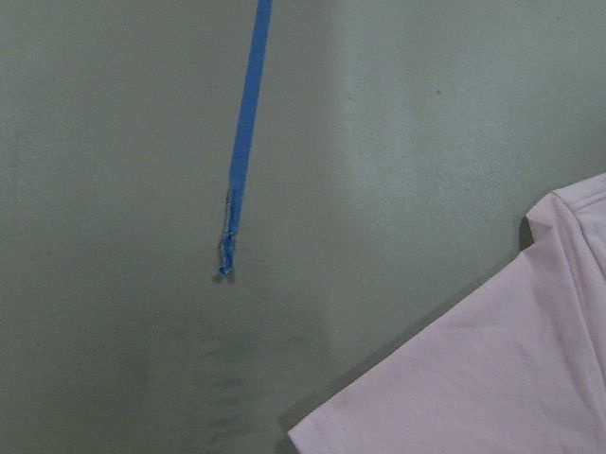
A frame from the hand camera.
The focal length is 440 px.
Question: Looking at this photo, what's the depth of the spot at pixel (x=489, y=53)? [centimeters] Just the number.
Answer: 30.7

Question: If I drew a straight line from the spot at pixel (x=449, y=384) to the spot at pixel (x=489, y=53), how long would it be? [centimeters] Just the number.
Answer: 22.6

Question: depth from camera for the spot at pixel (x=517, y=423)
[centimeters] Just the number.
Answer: 21.7

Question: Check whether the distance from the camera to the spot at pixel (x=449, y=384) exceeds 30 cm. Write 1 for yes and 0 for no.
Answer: 0

